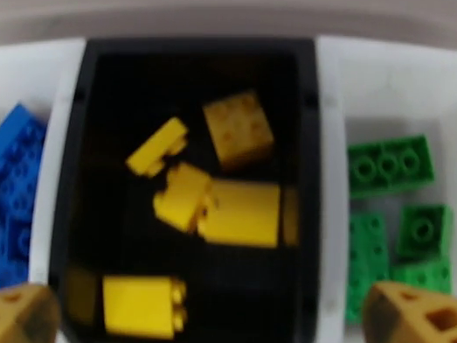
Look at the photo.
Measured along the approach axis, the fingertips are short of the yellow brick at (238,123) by 0.121 meters.
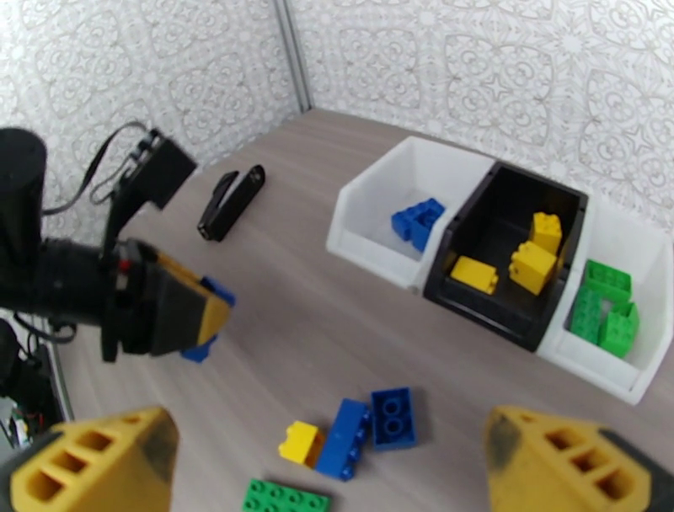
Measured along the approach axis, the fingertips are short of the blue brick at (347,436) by 0.092 meters.
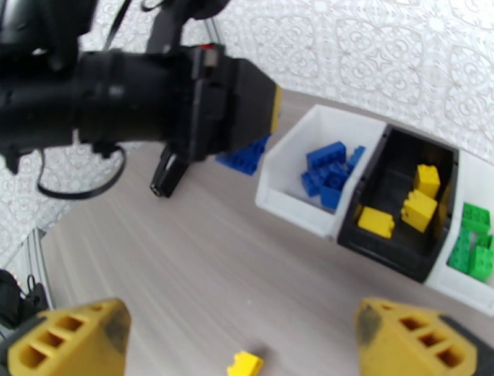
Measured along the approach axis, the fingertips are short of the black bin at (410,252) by 0.111 meters.
